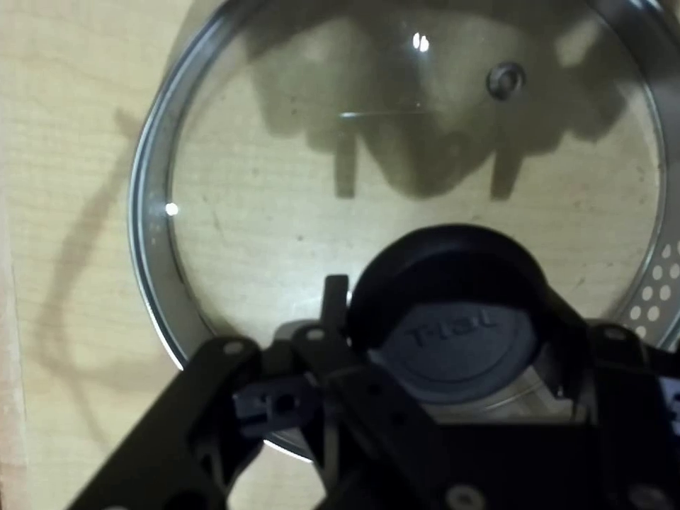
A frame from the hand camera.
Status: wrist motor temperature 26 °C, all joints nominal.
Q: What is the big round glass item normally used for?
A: Covering a pot or pan while cooking.
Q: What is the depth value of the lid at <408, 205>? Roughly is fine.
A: 0.21 m
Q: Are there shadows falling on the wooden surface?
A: Yes, there are.
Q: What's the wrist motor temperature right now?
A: The wrist motor is at 26 °C.
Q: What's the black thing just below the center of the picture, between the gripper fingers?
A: It's the round black knob of a glass lid.
